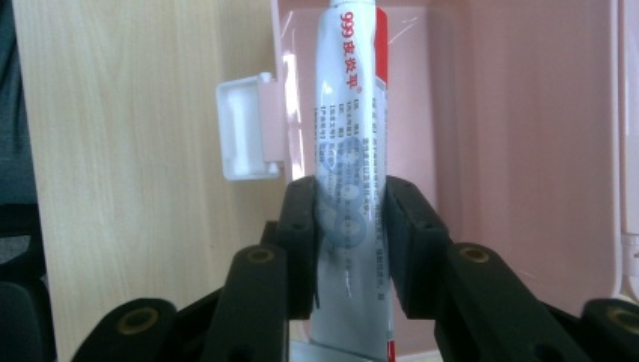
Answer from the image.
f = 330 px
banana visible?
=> nope
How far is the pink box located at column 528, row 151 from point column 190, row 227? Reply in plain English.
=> Taking depth into account, the pink box located at column 528, row 151 and point column 190, row 227 are 244 mm apart.
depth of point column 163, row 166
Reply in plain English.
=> Point column 163, row 166 lies at roughly 249 mm from the camera.
